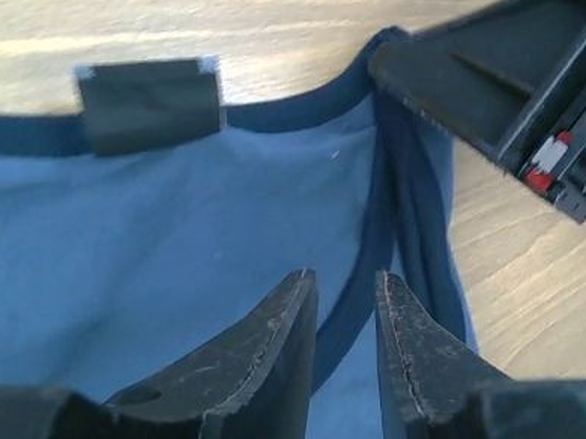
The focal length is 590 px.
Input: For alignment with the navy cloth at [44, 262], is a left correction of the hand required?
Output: Yes.
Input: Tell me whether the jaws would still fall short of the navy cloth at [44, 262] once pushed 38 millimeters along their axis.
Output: No.
